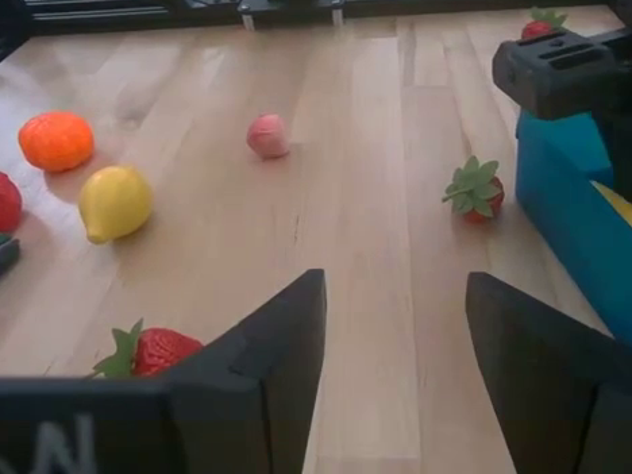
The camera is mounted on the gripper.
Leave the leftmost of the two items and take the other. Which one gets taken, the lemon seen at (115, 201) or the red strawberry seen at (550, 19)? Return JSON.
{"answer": "the red strawberry"}
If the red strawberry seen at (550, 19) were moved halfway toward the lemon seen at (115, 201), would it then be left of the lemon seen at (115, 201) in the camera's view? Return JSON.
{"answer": "no"}
